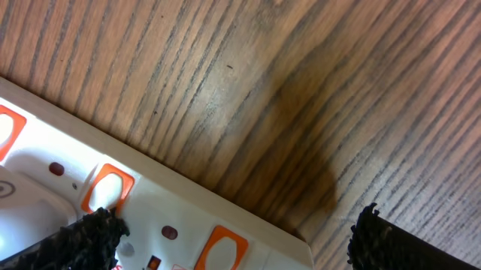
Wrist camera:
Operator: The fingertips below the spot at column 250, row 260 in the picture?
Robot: No.
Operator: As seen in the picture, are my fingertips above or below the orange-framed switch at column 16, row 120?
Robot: The fingertips appear below the orange-framed switch at column 16, row 120 in the picture.
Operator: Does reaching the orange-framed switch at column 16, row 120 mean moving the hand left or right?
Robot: I'd say left.
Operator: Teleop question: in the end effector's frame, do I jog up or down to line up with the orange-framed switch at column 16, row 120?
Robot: Go up.
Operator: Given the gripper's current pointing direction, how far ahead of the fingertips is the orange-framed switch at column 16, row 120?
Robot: Roughly 2.7 centimeters ahead of the tips.
